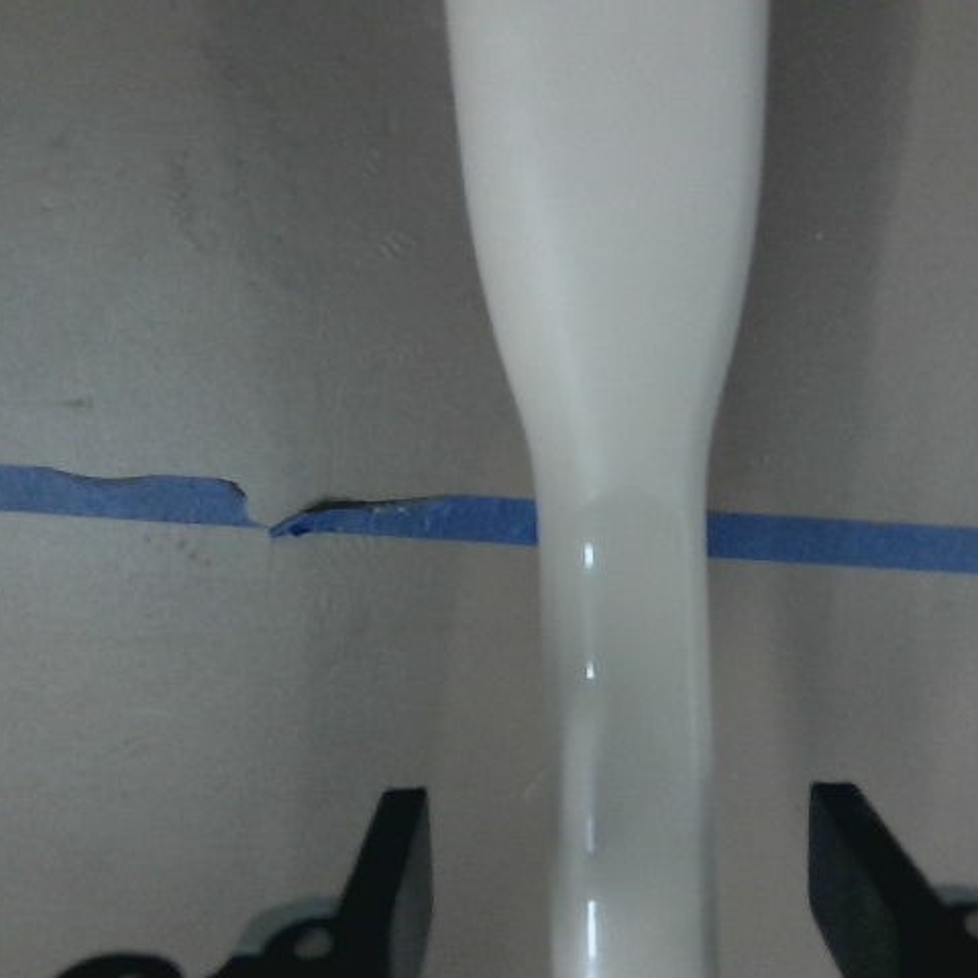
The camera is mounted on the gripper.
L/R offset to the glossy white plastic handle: 4 mm left.
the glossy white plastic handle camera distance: 111 mm.
